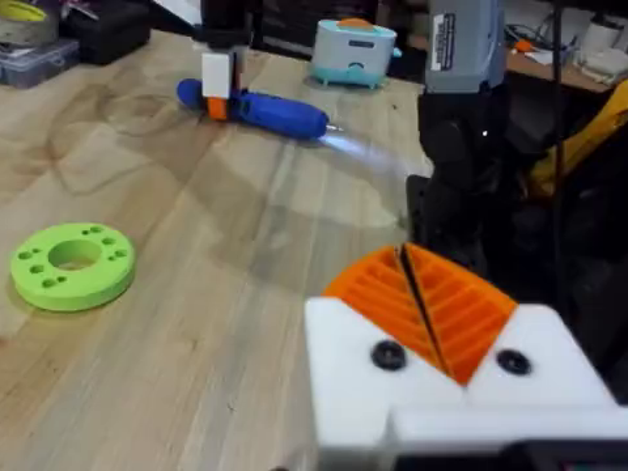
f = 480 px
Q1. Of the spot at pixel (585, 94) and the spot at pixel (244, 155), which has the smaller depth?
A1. Going with the spot at pixel (244, 155).

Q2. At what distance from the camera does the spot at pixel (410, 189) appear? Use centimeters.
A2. Its depth is about 56.3 centimeters.

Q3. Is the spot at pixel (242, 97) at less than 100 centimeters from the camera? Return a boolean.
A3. true

